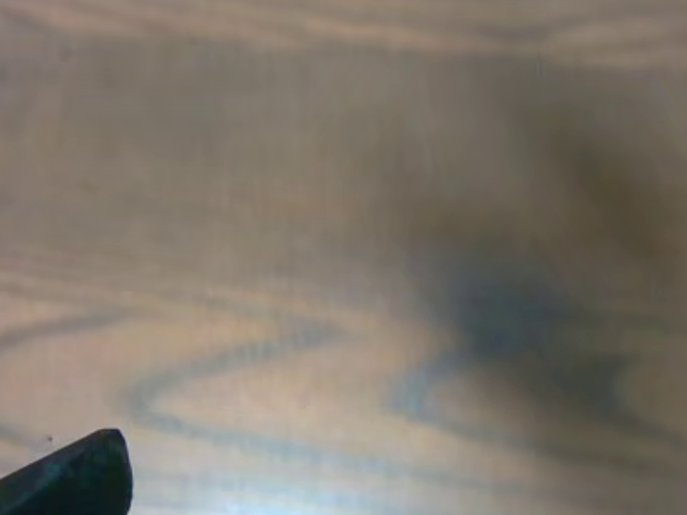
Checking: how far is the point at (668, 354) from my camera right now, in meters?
About 0.285 m
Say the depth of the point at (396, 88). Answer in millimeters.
About 354 mm
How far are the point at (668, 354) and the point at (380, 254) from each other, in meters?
About 0.162 m
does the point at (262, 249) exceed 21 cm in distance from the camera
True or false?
True
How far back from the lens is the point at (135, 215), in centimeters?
About 34.3 cm
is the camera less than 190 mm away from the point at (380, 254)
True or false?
False
